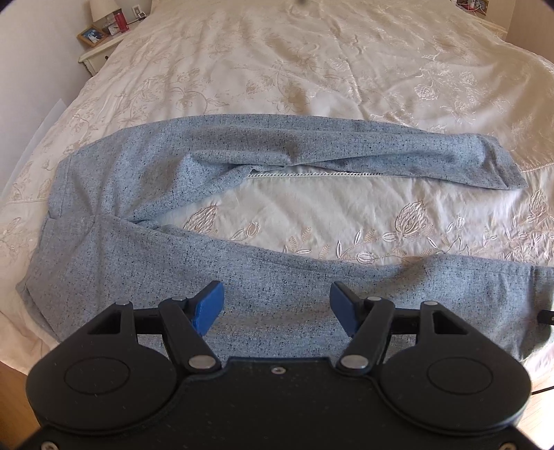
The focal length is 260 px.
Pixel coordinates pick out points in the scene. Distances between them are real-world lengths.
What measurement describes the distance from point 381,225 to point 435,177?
0.376 ft

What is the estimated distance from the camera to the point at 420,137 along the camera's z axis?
12.56 inches

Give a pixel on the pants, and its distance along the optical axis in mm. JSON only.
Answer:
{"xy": [138, 193], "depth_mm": 342}

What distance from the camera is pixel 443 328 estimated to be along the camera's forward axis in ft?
0.25

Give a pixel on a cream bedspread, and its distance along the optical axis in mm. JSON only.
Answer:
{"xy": [311, 69], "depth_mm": 467}

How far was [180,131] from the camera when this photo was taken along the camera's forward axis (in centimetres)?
39.2

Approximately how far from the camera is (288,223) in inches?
12.47

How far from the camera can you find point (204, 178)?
0.34 meters

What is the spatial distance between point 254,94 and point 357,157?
9.65 inches

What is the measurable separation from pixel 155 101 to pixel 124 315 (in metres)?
0.55

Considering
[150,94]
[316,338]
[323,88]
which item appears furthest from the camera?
[150,94]

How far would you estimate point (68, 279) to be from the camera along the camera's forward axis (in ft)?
0.94

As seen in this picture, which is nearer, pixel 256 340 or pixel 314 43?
pixel 256 340

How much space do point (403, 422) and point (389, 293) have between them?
0.23m

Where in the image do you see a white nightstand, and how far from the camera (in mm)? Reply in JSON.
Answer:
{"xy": [95, 52], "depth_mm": 1082}

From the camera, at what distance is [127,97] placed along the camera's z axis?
512 millimetres

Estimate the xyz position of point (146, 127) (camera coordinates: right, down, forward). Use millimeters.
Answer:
(-243, -181, 403)

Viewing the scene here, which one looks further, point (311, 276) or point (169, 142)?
point (169, 142)

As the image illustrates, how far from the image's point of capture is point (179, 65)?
1.788ft

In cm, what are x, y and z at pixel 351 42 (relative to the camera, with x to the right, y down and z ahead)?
(18.3, -46.7, 51.6)
